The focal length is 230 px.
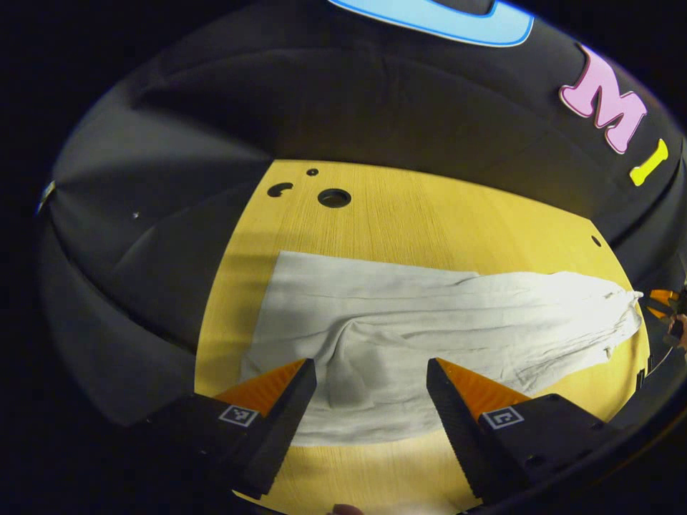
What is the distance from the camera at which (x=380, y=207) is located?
0.36 metres

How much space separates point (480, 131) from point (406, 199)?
20.6 cm

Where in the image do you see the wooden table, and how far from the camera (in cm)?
(433,222), 35.1 cm

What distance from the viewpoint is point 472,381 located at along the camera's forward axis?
0.290ft

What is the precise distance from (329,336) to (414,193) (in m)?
0.33

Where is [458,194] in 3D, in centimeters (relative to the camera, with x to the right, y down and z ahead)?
(24.0, -15.6, 42.6)

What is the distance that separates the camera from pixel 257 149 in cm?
37.8

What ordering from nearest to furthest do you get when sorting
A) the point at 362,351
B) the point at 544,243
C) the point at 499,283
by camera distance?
the point at 362,351 < the point at 499,283 < the point at 544,243

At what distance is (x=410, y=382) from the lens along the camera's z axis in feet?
0.59

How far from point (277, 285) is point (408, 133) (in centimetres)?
34.8

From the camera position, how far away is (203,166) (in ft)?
1.11

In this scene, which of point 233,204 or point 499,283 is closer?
point 499,283

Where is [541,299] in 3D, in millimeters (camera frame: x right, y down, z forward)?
(307, 75, 255)

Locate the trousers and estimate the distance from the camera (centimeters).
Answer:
[418,329], 21.9 centimeters

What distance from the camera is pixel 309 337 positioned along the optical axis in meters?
0.20

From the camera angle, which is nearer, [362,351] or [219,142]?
[362,351]

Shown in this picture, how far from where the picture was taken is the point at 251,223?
30.3 cm

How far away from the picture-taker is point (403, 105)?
0.896 ft

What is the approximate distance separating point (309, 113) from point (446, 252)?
33.2 centimetres
